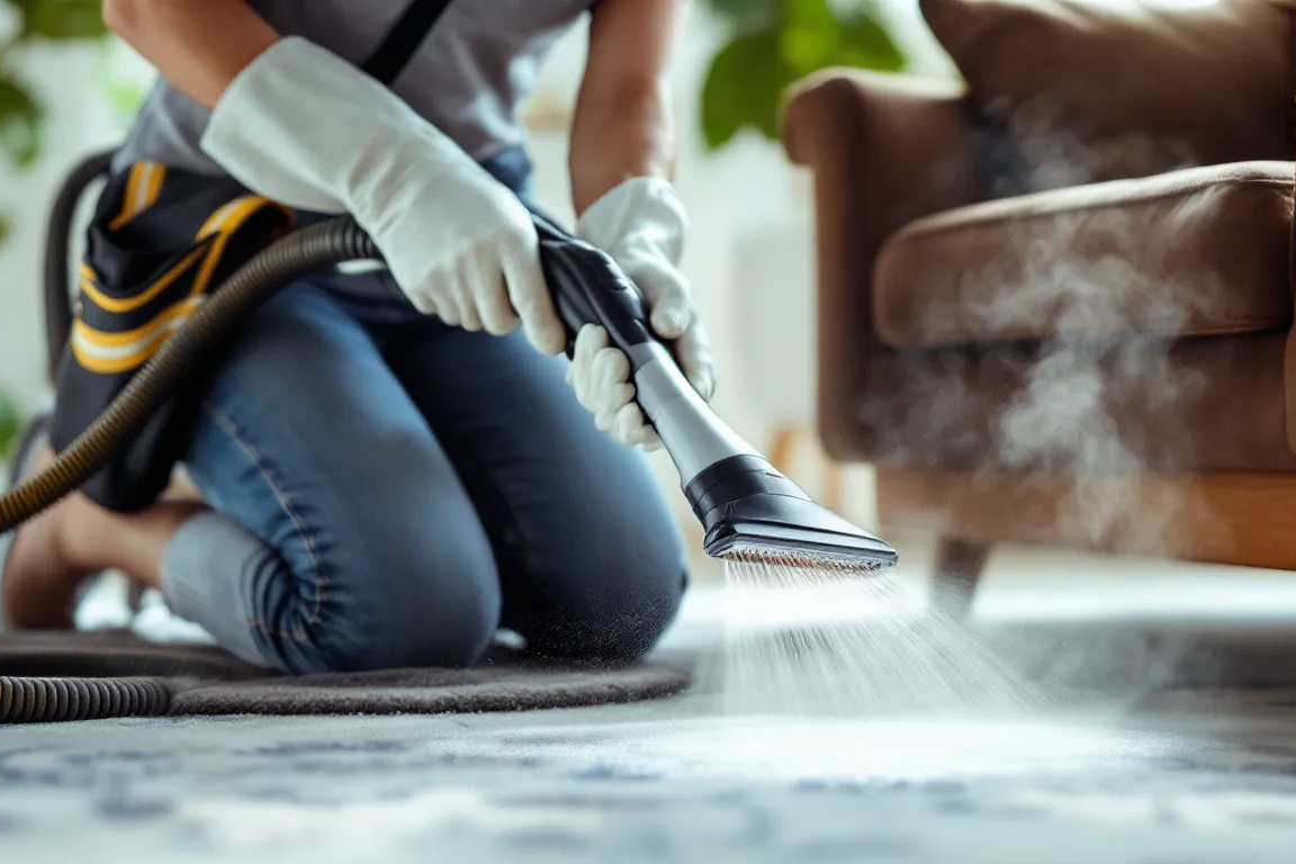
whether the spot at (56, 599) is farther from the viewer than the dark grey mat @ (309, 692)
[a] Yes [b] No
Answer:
a
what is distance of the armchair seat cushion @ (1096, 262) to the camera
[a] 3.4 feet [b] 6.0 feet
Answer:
b
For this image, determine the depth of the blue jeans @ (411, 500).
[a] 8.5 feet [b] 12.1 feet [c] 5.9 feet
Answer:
c
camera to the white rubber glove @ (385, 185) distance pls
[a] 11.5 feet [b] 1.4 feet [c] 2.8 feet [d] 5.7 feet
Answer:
d
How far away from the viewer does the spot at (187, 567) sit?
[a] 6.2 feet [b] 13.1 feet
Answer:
a
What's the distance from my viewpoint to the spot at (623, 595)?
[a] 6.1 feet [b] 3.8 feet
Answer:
a
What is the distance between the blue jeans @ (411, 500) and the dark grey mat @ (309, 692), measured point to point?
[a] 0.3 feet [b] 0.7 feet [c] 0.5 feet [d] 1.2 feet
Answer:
b
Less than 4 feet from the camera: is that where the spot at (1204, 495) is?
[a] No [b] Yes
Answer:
a
